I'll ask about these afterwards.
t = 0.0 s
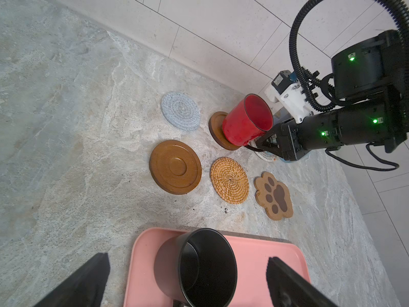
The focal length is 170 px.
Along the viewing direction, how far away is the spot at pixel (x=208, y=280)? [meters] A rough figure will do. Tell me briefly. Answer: 0.25 metres from the camera.
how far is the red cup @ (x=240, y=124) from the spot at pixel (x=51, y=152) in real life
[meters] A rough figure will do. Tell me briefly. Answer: It's about 0.36 metres.
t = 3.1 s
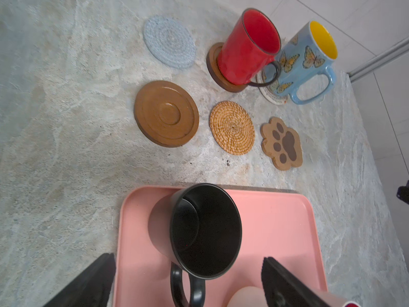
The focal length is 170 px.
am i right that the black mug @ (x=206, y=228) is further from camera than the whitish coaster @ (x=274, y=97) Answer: no
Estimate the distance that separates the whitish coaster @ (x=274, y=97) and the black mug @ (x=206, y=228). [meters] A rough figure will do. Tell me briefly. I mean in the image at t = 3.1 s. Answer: 0.35 metres
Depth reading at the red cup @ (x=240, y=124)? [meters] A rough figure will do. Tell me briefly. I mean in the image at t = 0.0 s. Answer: I'd estimate 0.40 metres.
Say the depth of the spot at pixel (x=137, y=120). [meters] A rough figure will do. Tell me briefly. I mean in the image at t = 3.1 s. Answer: I'd say 0.26 metres.
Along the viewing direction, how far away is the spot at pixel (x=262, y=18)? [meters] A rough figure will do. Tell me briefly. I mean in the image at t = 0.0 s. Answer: Around 0.48 metres.
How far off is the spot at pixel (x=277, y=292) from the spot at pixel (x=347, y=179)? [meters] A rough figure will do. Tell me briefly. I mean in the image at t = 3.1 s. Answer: It comes to 0.57 metres.
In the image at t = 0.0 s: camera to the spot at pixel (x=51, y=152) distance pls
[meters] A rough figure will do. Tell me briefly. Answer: Depth: 0.25 metres.
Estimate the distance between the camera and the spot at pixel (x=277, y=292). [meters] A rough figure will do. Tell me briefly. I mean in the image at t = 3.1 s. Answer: 0.07 metres, roughly.
